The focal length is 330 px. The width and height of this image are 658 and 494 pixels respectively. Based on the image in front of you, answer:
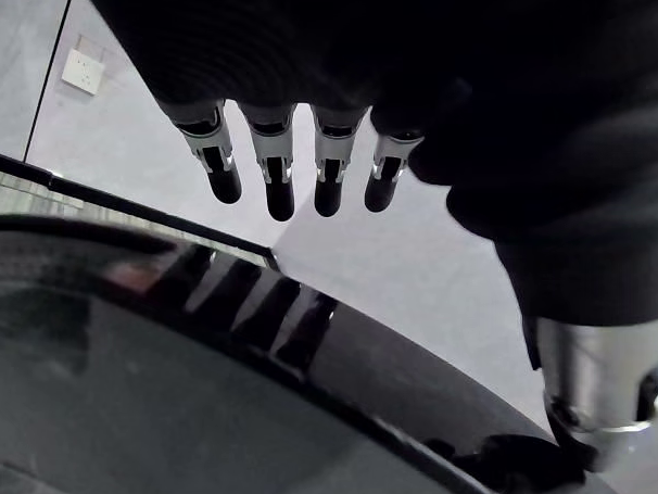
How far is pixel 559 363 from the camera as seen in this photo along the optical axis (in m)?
0.09

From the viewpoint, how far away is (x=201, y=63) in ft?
0.20

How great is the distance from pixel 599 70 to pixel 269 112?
0.291ft

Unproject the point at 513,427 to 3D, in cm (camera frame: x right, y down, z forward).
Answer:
(3.9, 3.9, 6.8)

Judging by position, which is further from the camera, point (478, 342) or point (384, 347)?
point (478, 342)

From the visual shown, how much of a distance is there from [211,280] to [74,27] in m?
1.05

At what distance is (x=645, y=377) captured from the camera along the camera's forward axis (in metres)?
0.07

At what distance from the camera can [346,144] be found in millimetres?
165

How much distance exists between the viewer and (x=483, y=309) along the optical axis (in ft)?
2.50

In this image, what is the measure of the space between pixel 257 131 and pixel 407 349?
0.11 meters

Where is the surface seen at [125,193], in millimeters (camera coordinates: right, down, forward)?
(-636, -165, 1063)

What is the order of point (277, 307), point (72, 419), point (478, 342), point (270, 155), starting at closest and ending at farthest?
point (72, 419) → point (277, 307) → point (270, 155) → point (478, 342)

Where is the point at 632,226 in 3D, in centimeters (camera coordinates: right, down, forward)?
(5.8, -0.4, 6.1)

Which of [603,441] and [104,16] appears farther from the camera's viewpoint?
[603,441]

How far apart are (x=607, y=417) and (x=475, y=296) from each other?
0.76m

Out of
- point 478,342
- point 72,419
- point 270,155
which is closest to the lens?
point 72,419

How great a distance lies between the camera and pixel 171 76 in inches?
2.66

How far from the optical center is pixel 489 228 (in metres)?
0.08

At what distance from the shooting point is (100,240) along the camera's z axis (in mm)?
75

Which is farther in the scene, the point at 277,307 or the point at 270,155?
the point at 270,155

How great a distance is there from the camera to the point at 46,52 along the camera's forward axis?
2.626 ft

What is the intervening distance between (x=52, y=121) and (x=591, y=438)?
3.873 feet

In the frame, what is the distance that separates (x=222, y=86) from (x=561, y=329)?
0.10 m
